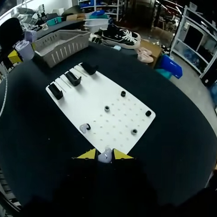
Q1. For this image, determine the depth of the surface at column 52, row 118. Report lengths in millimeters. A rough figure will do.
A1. 217 millimeters

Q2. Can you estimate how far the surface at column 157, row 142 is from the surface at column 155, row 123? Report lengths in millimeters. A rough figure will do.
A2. 47 millimeters

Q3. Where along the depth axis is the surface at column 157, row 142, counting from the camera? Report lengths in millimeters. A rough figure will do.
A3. 197 millimeters

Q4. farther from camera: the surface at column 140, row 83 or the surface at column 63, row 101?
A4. the surface at column 140, row 83

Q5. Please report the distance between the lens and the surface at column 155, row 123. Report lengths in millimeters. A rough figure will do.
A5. 219 millimeters

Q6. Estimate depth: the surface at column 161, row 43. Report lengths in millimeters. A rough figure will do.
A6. 2201 millimeters

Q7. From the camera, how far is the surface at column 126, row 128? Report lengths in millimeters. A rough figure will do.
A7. 205 millimeters

